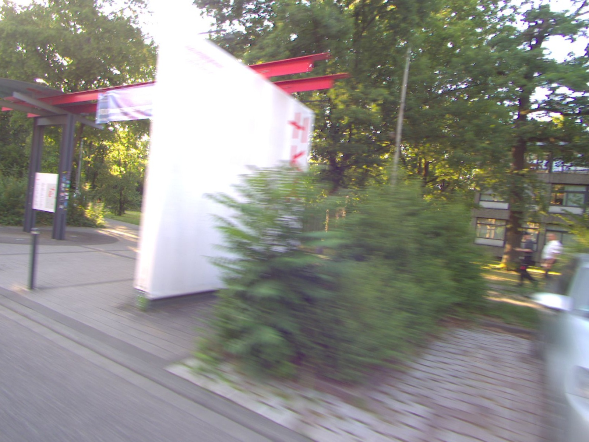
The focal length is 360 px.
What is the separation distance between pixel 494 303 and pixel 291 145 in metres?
5.33

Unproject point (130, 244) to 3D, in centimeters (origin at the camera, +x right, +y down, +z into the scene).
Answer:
(-568, 77, 1254)

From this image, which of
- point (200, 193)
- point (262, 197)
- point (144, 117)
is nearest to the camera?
point (262, 197)

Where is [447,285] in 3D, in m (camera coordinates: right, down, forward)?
(2.75, 1.12, 6.51)

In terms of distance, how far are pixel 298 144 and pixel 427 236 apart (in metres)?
3.33

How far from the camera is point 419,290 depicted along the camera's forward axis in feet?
18.1

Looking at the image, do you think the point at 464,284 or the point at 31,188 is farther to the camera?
the point at 31,188

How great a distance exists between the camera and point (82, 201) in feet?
55.4

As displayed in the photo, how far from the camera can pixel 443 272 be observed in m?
6.26

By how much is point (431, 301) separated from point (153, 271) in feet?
13.9

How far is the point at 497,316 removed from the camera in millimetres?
6554

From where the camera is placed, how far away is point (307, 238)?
139 inches

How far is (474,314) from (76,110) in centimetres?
1289

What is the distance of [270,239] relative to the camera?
3.85 meters

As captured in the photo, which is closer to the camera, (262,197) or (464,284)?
(262,197)

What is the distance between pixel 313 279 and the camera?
13.2ft

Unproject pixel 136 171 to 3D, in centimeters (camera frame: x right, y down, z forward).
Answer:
(-2145, -645, 4949)

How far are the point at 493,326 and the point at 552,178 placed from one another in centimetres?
3645

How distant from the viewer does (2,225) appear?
13837mm

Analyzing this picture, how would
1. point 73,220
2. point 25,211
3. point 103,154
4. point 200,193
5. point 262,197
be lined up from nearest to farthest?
1. point 262,197
2. point 200,193
3. point 25,211
4. point 73,220
5. point 103,154

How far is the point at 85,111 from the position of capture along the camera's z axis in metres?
11.8

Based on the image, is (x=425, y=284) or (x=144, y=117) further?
(x=144, y=117)

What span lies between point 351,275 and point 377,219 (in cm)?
177
